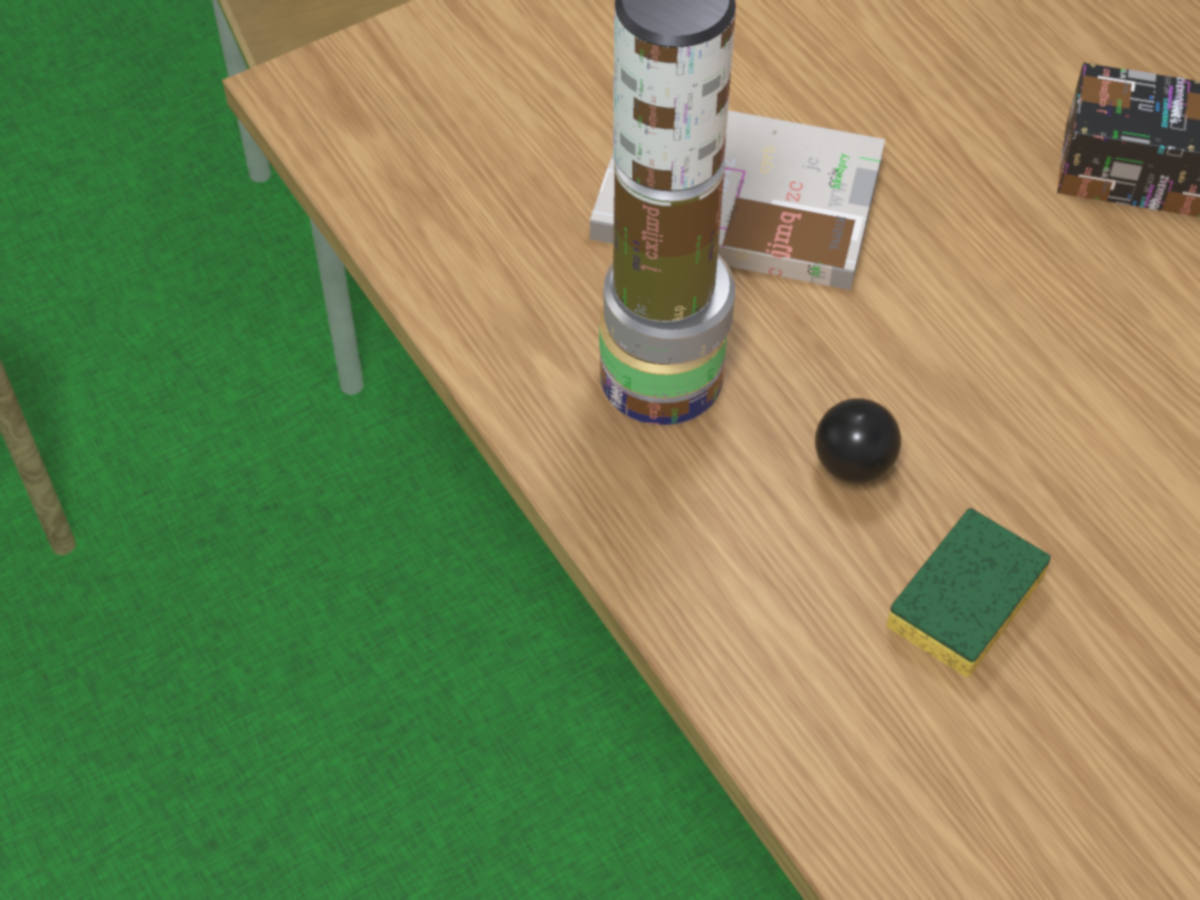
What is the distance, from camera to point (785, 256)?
1382mm

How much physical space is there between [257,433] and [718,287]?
1211 mm

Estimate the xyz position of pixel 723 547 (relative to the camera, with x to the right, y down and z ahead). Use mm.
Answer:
(80, 63, 1268)

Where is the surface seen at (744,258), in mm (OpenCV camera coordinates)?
(103, -137, 1392)

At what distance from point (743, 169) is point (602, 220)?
0.376 feet

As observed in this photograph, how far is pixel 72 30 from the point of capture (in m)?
2.757

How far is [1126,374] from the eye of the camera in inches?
53.07

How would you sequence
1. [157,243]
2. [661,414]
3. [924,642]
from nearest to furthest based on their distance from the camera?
[924,642]
[661,414]
[157,243]

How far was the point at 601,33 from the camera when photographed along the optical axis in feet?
5.051

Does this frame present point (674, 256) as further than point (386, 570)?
No

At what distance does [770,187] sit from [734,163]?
0.113ft

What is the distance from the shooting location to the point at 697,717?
1.198 meters

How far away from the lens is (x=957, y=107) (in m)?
1.494

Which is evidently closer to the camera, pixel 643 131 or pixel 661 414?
pixel 643 131

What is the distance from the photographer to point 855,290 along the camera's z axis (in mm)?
1391

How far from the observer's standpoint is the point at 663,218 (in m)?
1.155

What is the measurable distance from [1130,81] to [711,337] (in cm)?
40.6
